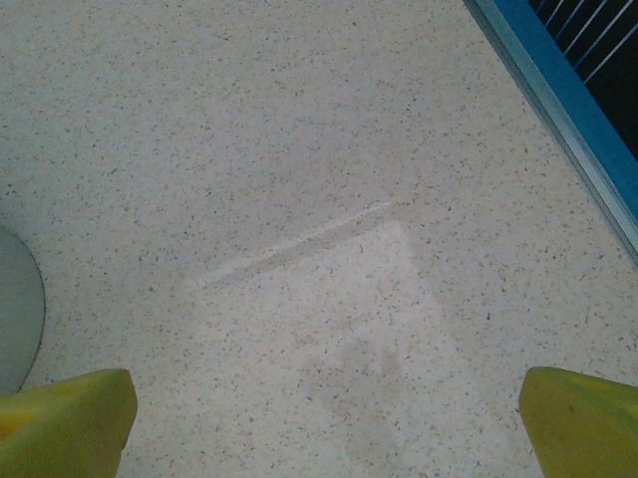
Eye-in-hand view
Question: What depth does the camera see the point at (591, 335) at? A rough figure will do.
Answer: 12 in

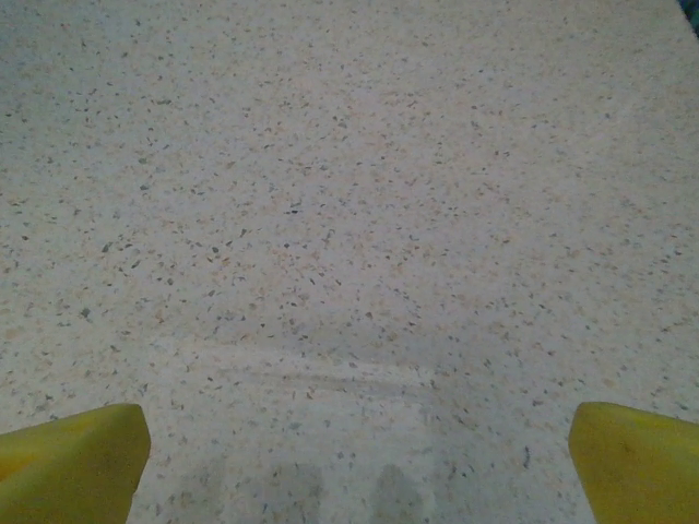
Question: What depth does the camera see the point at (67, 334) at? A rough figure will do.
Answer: 7 in

